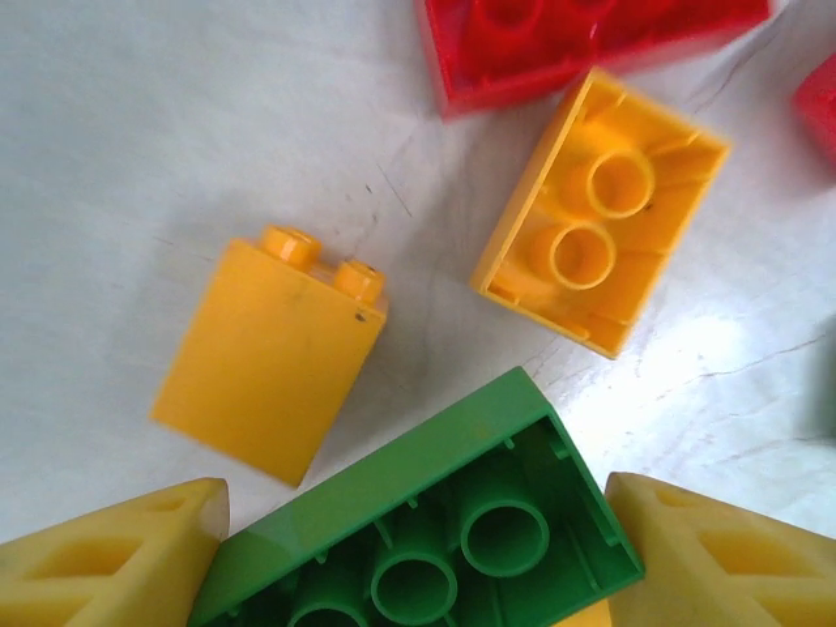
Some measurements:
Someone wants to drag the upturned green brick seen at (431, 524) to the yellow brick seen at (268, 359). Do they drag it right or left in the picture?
left
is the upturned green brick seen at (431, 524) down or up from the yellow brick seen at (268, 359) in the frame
down
